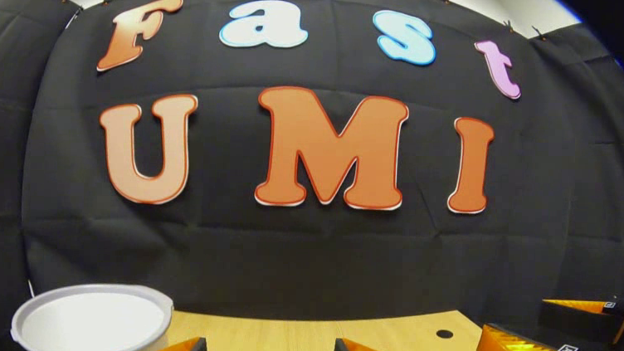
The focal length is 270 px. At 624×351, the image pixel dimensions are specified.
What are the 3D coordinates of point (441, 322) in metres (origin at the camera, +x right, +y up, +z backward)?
(0.349, -0.390, -0.516)

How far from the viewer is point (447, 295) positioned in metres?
0.586

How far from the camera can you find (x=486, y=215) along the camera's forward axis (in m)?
0.566

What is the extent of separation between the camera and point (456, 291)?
584mm

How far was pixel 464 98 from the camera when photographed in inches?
22.10

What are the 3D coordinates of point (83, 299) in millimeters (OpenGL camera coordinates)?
(-343, -199, -245)

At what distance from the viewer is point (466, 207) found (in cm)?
55.6

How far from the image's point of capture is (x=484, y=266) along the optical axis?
22.80 inches

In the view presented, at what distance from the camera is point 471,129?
1.807ft

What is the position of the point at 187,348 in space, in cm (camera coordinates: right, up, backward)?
(-6.0, -9.6, -9.3)

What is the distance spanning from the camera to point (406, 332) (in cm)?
46.1

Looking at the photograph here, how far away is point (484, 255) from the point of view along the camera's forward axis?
0.576 meters

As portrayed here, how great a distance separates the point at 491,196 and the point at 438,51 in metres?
0.428

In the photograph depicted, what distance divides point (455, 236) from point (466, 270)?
127 mm
